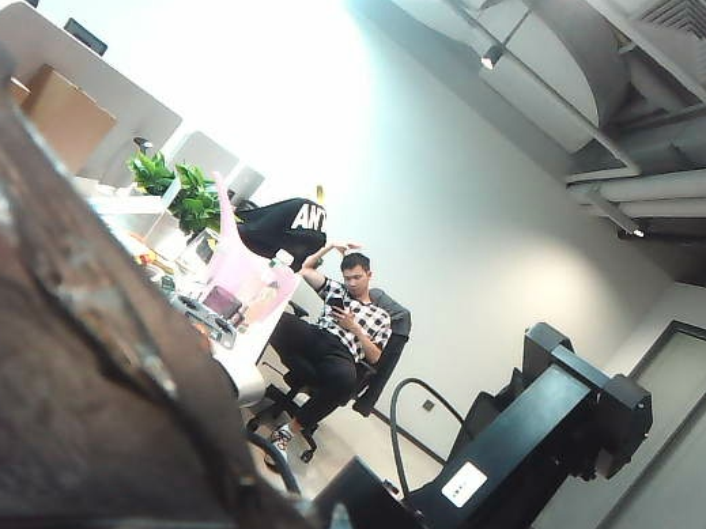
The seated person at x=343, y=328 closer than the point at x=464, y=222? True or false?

True.

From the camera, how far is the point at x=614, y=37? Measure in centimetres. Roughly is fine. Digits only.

439

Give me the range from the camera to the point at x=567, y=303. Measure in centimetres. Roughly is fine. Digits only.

553

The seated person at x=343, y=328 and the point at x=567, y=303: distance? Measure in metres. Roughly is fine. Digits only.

2.66

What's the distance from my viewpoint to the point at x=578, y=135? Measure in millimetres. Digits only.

5136

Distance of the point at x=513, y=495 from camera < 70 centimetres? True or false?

True.

